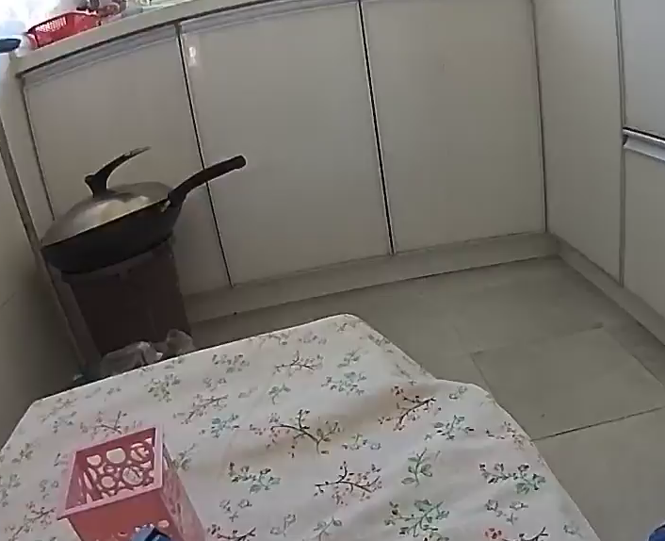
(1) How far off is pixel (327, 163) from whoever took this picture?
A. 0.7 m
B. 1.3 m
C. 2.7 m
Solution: B. 1.3 m
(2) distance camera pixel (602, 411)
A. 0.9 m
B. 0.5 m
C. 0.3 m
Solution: A. 0.9 m
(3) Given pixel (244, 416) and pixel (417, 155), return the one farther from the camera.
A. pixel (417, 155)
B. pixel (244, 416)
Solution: A. pixel (417, 155)
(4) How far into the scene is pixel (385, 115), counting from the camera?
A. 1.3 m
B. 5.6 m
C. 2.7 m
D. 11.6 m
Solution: A. 1.3 m
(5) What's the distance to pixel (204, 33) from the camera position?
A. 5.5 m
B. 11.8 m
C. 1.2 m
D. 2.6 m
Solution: C. 1.2 m
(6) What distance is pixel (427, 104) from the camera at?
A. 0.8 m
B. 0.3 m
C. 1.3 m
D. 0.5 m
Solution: C. 1.3 m
